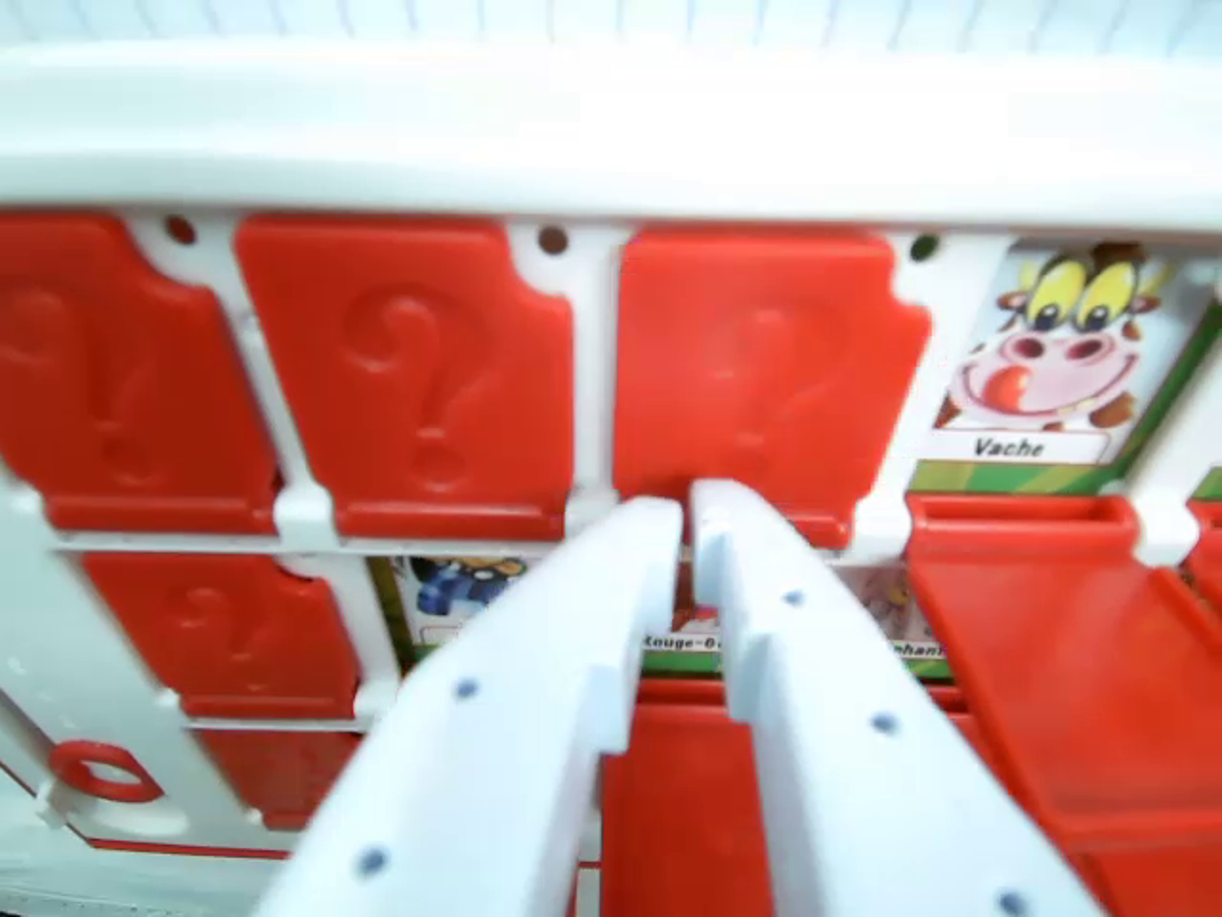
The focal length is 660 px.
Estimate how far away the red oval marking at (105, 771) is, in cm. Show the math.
Real span ≈ 1.7 cm
Endpoints: (51, 759), (155, 782)
Span in pixels = √((155 − 51)² + (782 − 759)²) = 107 px
Depth = focal length × real span ÷ span in pixels = 660 × 1.7 ÷ 107 = 10.5 cm
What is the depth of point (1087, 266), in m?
0.061
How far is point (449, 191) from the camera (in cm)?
5.0
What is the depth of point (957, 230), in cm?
5.4
